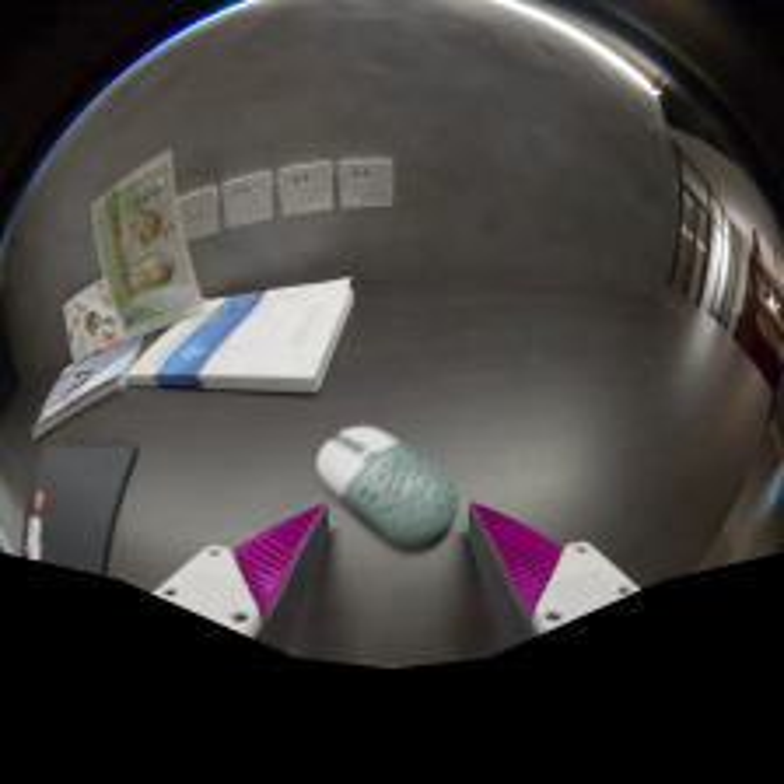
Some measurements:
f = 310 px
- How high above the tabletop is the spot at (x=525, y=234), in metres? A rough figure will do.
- 0.11 meters
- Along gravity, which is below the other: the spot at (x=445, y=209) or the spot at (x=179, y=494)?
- the spot at (x=179, y=494)
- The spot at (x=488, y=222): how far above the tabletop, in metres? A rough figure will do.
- 0.13 meters
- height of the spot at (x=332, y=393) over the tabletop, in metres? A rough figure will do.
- 0.00 meters
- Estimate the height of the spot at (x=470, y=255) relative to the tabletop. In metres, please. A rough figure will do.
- 0.05 meters
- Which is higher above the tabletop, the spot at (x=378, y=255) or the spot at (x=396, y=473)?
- the spot at (x=378, y=255)
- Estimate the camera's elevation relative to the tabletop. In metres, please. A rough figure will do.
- 0.20 meters
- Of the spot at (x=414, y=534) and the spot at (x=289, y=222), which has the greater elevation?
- the spot at (x=289, y=222)
